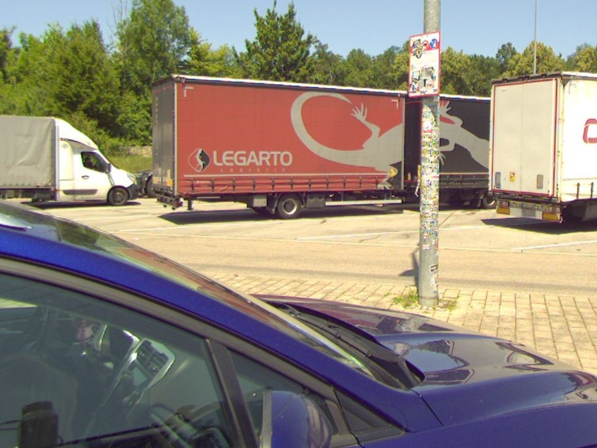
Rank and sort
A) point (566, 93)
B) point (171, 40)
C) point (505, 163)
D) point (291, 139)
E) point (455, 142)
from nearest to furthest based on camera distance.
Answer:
point (566, 93) → point (505, 163) → point (291, 139) → point (455, 142) → point (171, 40)

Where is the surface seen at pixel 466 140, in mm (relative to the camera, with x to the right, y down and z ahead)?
(6109, -2906, 22126)

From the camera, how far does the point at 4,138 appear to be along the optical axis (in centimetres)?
2218

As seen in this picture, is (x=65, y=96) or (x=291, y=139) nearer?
(x=291, y=139)

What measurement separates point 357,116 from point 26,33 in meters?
34.5

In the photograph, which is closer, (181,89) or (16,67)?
(181,89)

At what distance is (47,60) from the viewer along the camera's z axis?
126ft

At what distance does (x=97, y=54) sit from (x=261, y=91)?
25.9m

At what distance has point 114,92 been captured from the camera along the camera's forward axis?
40.4m

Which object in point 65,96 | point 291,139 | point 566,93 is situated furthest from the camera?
point 65,96

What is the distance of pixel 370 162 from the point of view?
20359 millimetres

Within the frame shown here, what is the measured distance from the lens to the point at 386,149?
2057cm

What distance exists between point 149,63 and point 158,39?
5.48 ft

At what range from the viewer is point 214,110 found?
58.6 ft

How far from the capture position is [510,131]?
16.5 m

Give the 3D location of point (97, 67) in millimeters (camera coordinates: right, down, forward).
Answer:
(-11775, -8895, 37365)

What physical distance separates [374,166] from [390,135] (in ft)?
3.77

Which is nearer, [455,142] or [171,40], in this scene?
[455,142]

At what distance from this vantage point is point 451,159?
21901mm

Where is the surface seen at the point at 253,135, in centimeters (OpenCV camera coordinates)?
(-132, -253, 1850)

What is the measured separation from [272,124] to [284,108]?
59 cm

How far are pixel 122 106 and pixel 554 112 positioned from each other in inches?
1297

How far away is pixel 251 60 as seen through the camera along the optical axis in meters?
44.0
